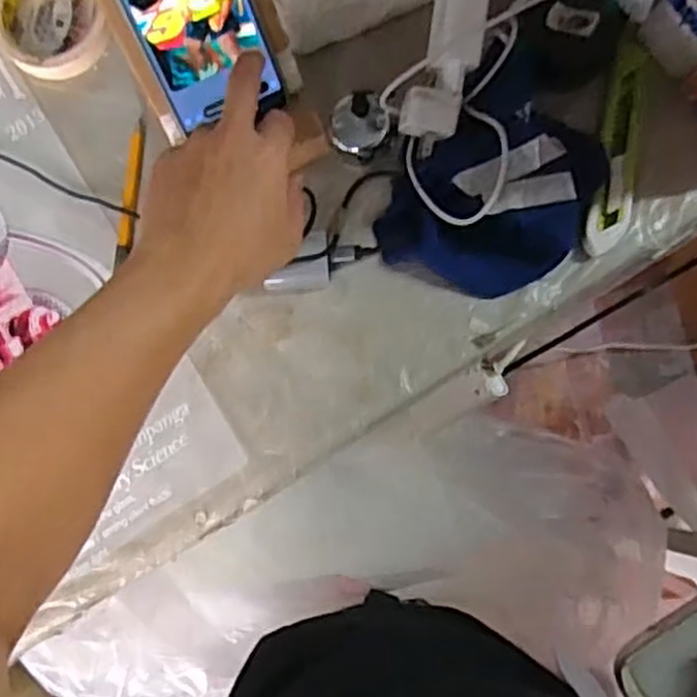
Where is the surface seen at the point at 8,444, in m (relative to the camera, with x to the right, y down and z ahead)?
(-0.140, 0.040, 0.303)

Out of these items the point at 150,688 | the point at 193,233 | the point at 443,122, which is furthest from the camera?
the point at 150,688

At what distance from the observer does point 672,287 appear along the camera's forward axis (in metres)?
1.356

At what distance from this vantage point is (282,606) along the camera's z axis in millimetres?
621

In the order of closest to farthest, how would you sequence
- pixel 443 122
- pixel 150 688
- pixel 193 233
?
1. pixel 193 233
2. pixel 443 122
3. pixel 150 688

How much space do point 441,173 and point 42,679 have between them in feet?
1.756

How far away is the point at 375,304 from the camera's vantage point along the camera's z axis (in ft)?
1.848

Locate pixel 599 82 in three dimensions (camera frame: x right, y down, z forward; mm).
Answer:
(180, -192, 579)

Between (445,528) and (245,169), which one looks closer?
(245,169)

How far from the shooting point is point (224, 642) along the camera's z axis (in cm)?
59.4

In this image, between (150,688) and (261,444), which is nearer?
(261,444)

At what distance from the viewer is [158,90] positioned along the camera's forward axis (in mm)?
518

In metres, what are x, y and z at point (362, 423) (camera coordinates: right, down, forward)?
(0.009, 0.055, 0.551)

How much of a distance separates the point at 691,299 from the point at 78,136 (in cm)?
110.2

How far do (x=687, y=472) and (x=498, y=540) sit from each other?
20.18 inches

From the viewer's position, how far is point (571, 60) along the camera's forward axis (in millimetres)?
568

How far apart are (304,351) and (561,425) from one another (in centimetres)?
82.5

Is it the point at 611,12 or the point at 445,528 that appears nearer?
the point at 611,12

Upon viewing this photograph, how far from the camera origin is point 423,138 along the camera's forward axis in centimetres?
54.4

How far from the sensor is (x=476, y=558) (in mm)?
680

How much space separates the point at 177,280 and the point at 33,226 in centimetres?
25.7

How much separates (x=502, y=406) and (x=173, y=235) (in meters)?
0.983

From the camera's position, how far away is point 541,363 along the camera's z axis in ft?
4.308
